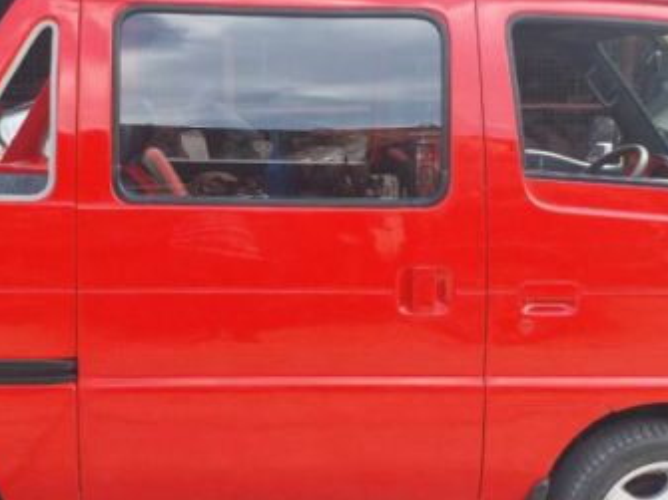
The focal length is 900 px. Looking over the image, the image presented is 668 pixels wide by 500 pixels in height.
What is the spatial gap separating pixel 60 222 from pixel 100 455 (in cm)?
73

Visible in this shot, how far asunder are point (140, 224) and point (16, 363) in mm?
566

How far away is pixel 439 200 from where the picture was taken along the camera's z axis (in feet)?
9.02

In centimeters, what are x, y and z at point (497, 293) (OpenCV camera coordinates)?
(50, 13, 280)

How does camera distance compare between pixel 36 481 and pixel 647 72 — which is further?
pixel 647 72

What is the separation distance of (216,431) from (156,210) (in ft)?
2.32

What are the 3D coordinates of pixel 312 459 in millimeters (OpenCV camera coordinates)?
(-71, 652, 2834)

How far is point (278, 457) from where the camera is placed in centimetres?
282

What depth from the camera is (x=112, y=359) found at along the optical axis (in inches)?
106

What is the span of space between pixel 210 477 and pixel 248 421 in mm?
222

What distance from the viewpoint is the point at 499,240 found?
2.78 m

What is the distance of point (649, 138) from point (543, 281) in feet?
4.31

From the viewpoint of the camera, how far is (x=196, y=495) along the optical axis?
2840 mm

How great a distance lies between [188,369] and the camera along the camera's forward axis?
108 inches

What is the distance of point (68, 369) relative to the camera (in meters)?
2.69

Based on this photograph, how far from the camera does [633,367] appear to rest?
9.50 ft

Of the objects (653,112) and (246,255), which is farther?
(653,112)

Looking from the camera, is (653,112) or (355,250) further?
(653,112)

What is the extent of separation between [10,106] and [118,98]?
1.51 meters

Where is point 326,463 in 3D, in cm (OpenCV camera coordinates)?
(-3, 67, 284)

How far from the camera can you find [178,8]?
2.66 m
